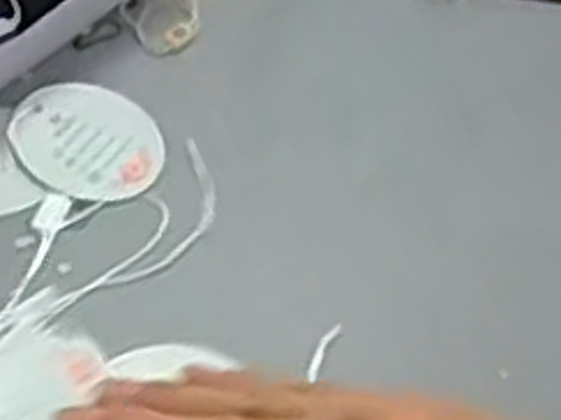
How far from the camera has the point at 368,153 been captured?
1.710ft

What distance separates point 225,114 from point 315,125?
35mm

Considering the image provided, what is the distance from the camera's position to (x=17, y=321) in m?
0.447

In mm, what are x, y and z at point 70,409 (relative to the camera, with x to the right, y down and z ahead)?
(-64, 61, 415)

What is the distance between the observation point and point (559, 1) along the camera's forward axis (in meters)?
0.567

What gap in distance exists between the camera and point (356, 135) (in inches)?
20.71

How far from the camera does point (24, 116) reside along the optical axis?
501 mm

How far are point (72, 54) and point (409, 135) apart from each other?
135 mm

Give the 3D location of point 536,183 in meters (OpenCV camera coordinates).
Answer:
(0.095, -0.010, 0.518)

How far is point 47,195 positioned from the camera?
48.2cm

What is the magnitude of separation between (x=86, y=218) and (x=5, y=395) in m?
0.080

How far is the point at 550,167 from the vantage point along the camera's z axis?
521 mm

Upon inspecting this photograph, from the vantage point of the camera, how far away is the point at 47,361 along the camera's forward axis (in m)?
0.435

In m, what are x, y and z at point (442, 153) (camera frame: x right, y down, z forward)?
(0.061, -0.022, 0.525)

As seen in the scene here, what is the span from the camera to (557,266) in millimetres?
494
